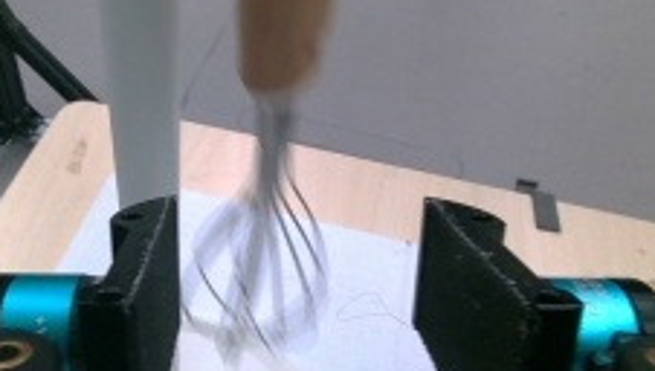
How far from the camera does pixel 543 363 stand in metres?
0.082

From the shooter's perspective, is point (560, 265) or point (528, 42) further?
point (528, 42)

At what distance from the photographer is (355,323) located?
45.6cm

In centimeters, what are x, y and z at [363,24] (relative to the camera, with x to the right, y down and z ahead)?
(9.5, -45.9, 186.6)

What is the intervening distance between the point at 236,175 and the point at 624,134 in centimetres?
141.6

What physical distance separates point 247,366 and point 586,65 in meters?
1.729

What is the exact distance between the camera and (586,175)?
1573mm

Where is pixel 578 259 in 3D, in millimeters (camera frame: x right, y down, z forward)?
(206, 63, 556)

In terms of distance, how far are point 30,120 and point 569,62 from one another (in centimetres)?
145.5

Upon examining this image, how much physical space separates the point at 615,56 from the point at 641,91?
0.491 feet

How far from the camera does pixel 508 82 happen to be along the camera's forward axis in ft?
5.825

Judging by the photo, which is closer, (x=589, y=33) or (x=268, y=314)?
(x=268, y=314)

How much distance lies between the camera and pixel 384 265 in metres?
0.496

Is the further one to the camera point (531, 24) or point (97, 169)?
point (531, 24)

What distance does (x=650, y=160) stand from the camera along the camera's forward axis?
165.0 cm

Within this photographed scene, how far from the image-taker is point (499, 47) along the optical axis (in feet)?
6.181

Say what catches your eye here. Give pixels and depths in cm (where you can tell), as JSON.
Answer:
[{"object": "pole", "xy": [137, 33], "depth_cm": 14.2}, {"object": "blurred whisk", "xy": [265, 276]}]

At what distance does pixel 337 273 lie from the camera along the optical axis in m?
0.482
